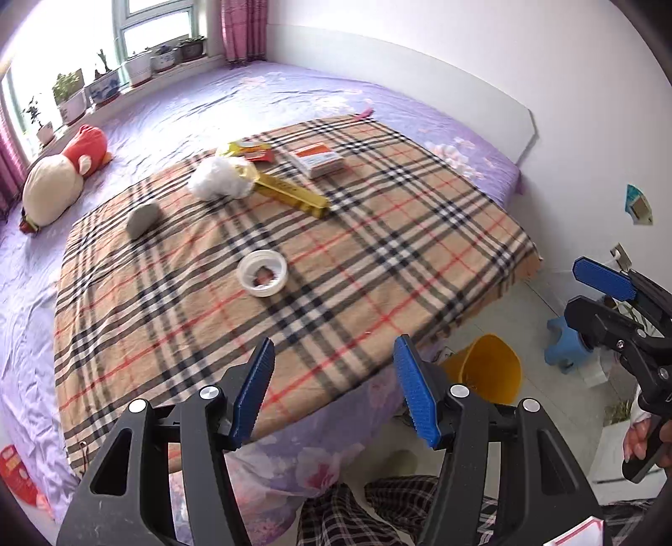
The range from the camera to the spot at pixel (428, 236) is 246 mm.
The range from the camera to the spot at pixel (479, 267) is 227 mm.
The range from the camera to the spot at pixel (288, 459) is 325 mm.
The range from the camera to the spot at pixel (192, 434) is 53 mm.
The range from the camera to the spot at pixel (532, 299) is 1146 mm.
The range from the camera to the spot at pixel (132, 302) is 186 mm.
